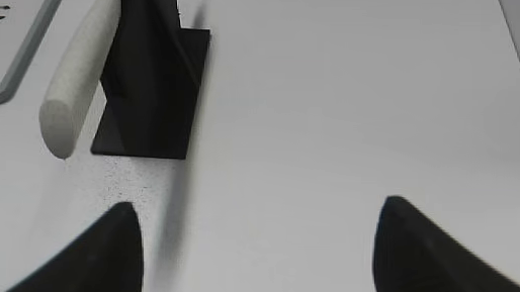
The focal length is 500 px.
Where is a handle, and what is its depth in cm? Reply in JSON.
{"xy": [73, 86], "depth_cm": 26.2}
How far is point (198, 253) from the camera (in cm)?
36.2
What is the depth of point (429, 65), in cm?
47.7
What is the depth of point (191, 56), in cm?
47.7
